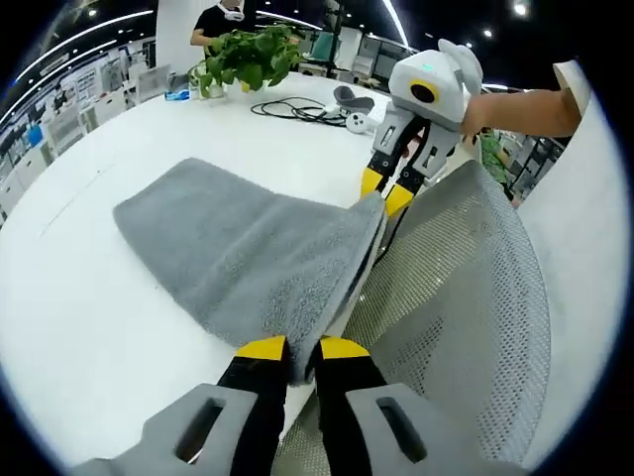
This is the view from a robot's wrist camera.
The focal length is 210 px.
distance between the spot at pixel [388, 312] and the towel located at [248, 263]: 0.151 m.
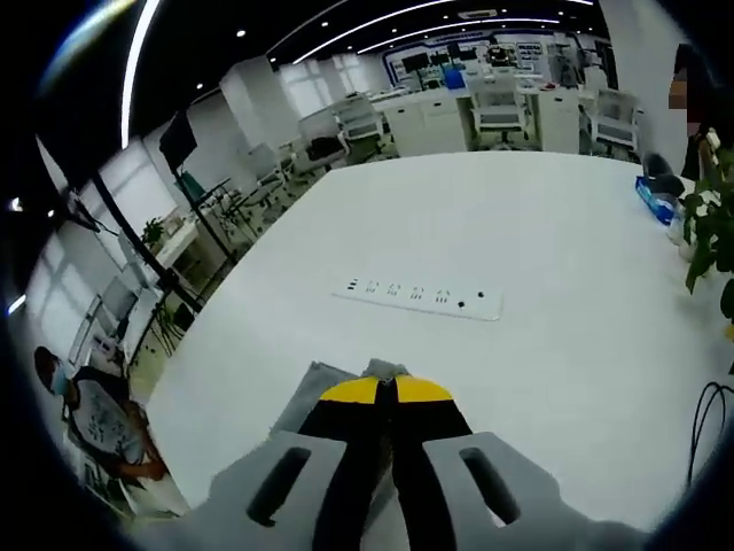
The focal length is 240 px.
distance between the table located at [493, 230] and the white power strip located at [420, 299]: 0.204 m.
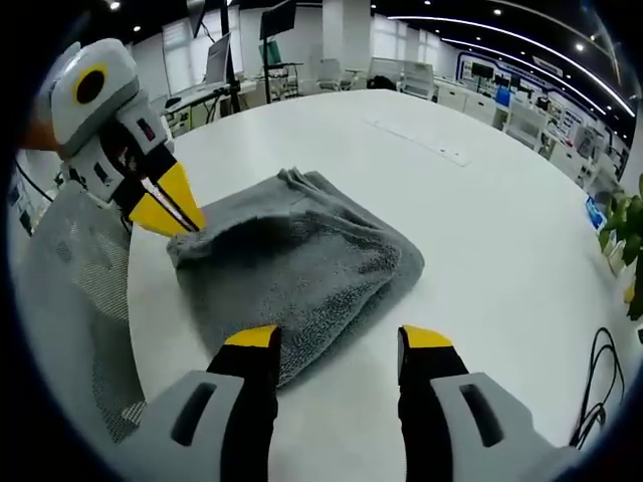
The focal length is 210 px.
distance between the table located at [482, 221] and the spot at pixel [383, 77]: 2.593 m.
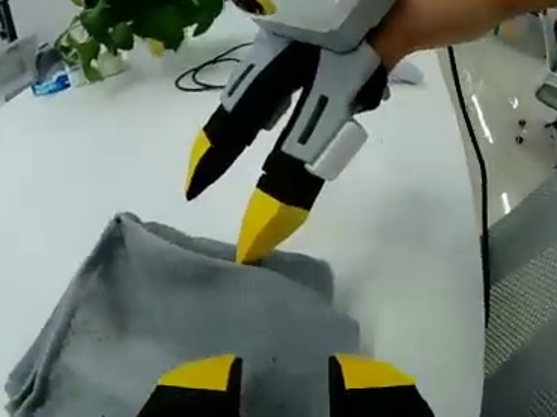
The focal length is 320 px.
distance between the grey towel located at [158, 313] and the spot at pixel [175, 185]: 0.172 m.
